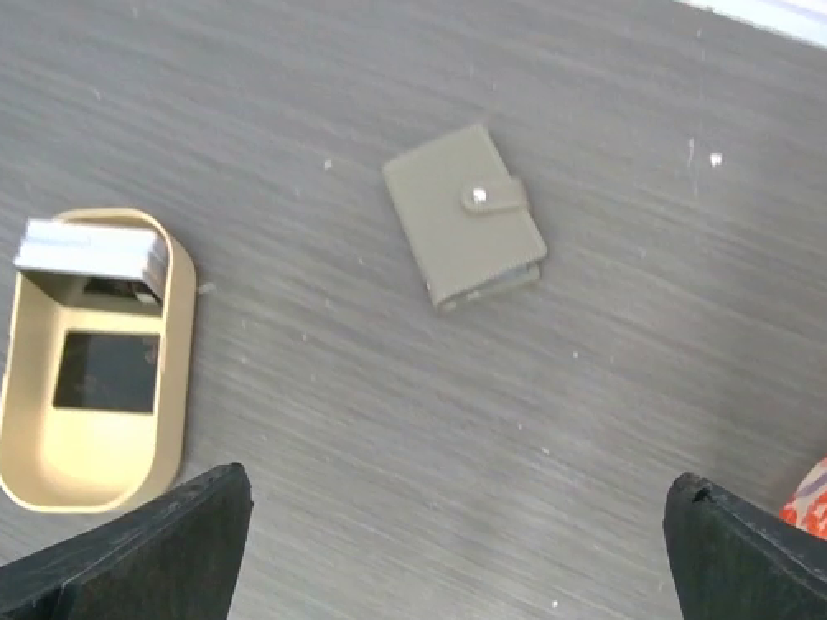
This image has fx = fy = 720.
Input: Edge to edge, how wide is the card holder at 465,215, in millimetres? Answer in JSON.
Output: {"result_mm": 81}
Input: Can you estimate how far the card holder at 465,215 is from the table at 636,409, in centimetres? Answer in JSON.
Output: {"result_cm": 16.5}
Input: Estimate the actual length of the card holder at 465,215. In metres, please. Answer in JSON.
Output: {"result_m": 0.114}
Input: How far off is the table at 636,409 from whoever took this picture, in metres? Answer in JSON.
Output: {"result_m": 0.440}
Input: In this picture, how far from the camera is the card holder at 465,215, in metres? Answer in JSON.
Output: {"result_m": 0.459}
